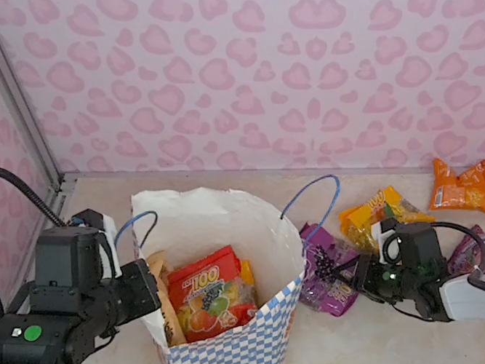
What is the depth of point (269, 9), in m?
0.970
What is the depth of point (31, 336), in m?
0.492
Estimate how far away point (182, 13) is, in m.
0.978
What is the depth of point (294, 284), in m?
0.741
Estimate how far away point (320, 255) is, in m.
0.994
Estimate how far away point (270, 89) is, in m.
1.102
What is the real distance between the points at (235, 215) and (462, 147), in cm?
60.6
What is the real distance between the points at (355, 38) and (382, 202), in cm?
31.9
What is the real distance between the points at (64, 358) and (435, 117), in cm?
91.2
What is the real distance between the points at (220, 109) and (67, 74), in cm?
30.4
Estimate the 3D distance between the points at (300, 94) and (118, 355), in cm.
60.8
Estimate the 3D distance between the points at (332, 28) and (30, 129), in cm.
64.7
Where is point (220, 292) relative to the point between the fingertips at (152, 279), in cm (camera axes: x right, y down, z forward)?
8.5, 3.0, 9.3
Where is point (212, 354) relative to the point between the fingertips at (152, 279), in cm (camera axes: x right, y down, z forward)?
9.0, 9.4, -4.0
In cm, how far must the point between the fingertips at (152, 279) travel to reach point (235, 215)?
18.1
